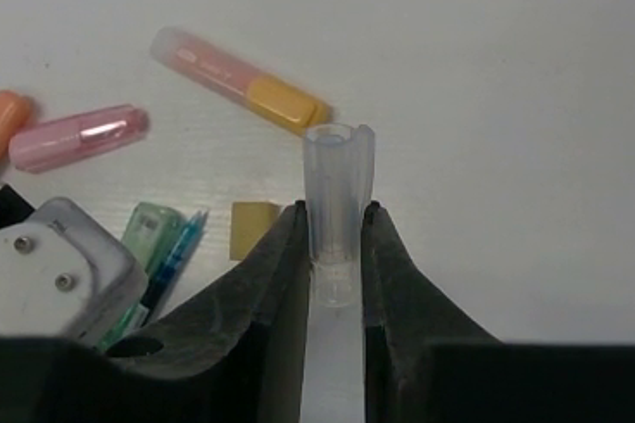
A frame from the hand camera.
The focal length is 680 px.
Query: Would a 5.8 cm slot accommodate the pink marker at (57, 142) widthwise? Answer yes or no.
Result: yes
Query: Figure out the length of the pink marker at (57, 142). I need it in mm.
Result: about 86 mm
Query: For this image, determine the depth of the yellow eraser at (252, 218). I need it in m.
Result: about 0.373 m
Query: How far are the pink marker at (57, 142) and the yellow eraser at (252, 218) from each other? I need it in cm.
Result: about 13.3 cm
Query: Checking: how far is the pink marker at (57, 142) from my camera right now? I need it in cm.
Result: about 40.4 cm
